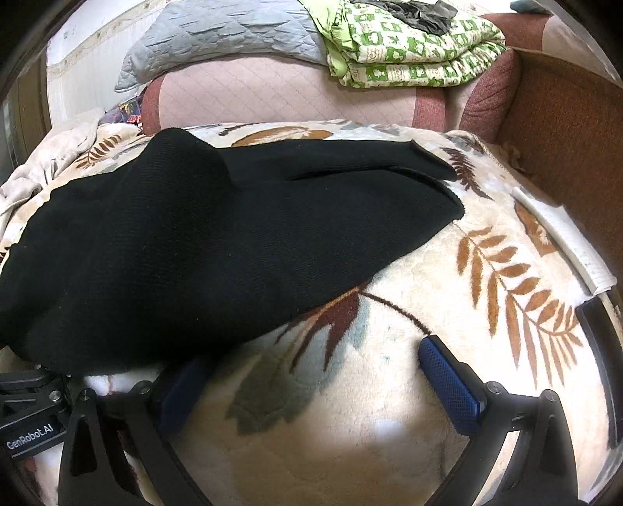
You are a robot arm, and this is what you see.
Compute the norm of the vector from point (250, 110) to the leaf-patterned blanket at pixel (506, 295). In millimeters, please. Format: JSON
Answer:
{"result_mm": 563}
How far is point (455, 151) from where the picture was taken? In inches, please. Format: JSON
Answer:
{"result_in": 14}
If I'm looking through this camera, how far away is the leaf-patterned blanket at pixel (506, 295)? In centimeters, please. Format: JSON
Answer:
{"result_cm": 13}
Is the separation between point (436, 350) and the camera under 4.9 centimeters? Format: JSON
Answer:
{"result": false}
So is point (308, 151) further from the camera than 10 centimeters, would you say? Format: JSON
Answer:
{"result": true}
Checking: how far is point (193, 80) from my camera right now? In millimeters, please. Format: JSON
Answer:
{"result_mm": 385}
